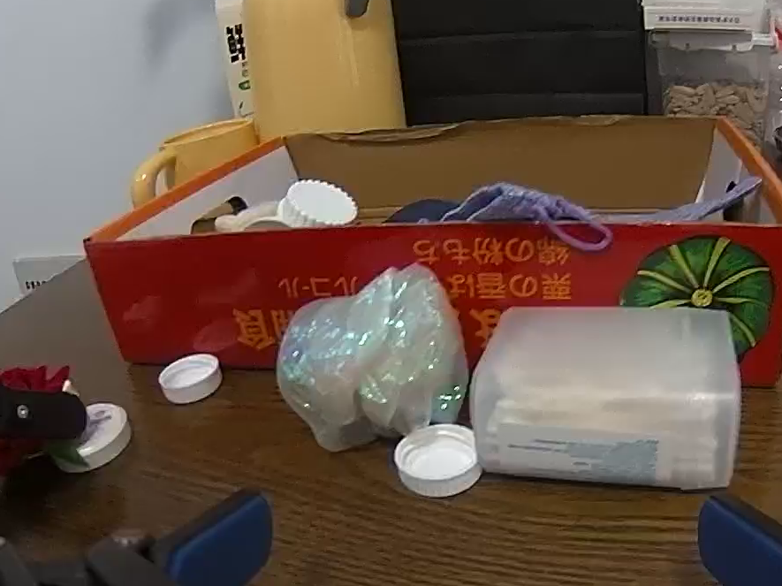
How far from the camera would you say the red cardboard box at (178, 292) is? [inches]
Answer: 11.1 inches
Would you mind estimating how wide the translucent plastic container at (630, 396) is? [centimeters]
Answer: 8.3 centimeters
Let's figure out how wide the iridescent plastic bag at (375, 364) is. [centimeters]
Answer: 6.6 centimeters
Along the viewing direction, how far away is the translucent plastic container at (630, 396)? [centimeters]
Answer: 19.6 centimeters
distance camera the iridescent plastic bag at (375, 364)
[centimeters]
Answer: 21.2 centimeters
